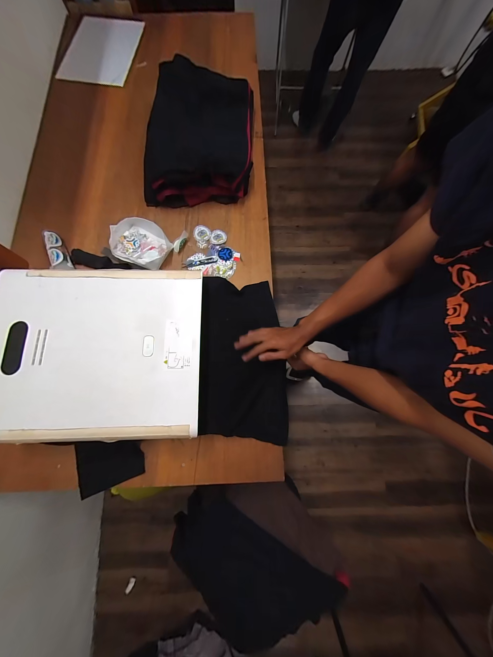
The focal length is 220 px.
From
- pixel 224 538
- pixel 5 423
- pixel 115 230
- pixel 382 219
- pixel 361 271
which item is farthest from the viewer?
pixel 382 219

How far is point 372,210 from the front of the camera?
1675mm

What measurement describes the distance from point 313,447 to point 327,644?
2.820ft

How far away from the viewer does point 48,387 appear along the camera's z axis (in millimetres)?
480

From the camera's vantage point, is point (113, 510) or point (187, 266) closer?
point (187, 266)

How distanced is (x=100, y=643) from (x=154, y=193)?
6.934ft

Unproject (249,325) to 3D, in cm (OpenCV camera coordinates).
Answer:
(0.7, -0.7, 64.2)

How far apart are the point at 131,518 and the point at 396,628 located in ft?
4.873

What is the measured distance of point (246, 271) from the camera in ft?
2.426

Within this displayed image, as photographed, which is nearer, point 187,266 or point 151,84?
point 187,266

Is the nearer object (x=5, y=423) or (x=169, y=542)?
(x=5, y=423)

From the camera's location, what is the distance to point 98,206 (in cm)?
75.5

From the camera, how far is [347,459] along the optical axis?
1337mm

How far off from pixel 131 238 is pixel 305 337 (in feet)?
2.174

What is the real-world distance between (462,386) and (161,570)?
173.9 cm

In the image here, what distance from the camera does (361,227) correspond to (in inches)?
64.79

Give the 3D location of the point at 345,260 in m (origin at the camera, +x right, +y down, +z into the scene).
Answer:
(0.733, -0.508, 1.608)

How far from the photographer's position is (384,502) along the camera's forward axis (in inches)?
49.83

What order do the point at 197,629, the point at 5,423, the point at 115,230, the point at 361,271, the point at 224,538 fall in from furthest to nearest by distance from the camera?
the point at 197,629
the point at 224,538
the point at 115,230
the point at 5,423
the point at 361,271

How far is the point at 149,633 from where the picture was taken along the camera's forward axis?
3.670 feet

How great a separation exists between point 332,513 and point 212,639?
0.866m

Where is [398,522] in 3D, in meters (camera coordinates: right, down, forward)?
(0.865, 1.110, 1.237)

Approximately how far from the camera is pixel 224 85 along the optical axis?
77.6 centimetres
